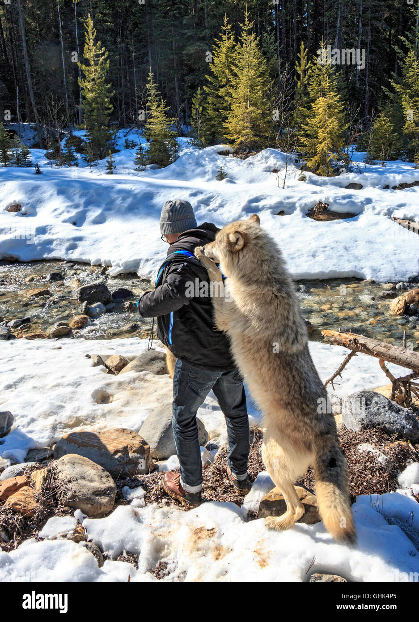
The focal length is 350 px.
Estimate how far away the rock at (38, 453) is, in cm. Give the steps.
Opposite edges: (24, 457), (53, 455)
Physical span: about 29.7 cm
Span in pixels = sqrt((53 - 24)^2 + (457 - 455)^2) = 29 px
Depth = focal length * physical span / span in pixels = 350 * 29.7 / 29 = 358.4 cm
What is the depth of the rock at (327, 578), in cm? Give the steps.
Opposite edges: (308, 579), (346, 579)
Physical span: about 22.6 cm
Span in pixels = 346 - 308 = 38 px
Depth = focal length * physical span / span in pixels = 350 * 22.6 / 38 = 208.2 cm
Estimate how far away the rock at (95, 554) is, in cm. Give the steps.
Opposite edges: (84, 542), (102, 566)
Physical span: about 21.2 cm
Span in pixels = sqrt((102 - 84)^2 + (566 - 542)^2) = 30 px
Depth = focal length * physical span / span in pixels = 350 * 21.2 / 30 = 247.3 cm
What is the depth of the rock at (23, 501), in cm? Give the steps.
Opposite edges: (10, 495), (36, 510)
Physical span: about 23.7 cm
Span in pixels = sqrt((36 - 10)^2 + (510 - 495)^2) = 30 px
Depth = focal length * physical span / span in pixels = 350 * 23.7 / 30 = 276.5 cm
